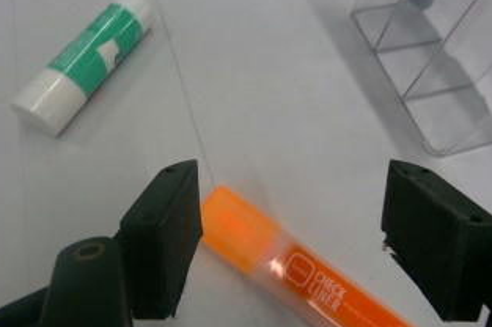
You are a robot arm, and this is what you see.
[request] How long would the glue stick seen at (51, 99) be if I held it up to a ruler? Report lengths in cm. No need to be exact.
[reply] 10
